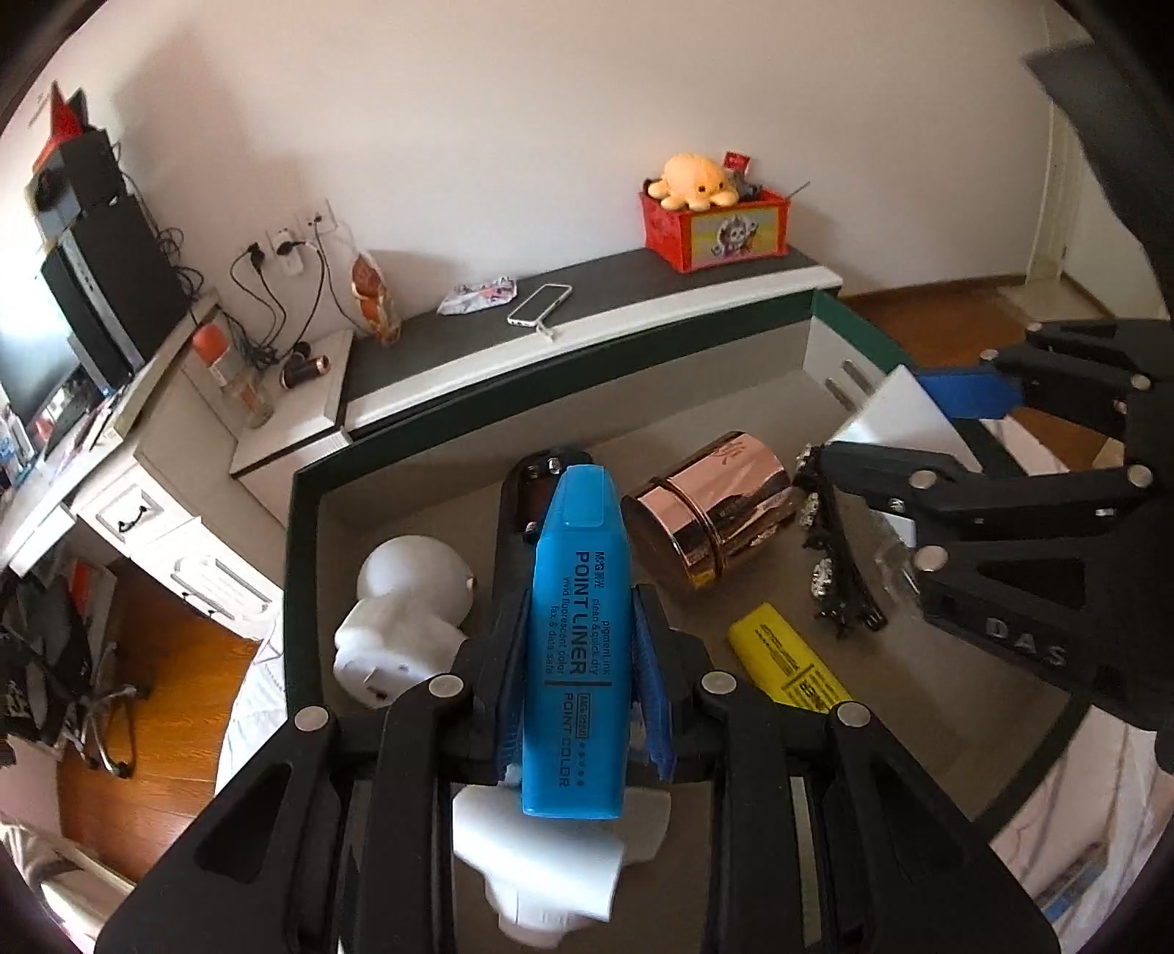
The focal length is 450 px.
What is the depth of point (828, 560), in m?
0.156
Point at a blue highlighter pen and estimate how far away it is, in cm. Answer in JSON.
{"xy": [580, 601], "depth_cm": 10.6}
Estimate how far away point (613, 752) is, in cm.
8.5
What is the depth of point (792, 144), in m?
0.915
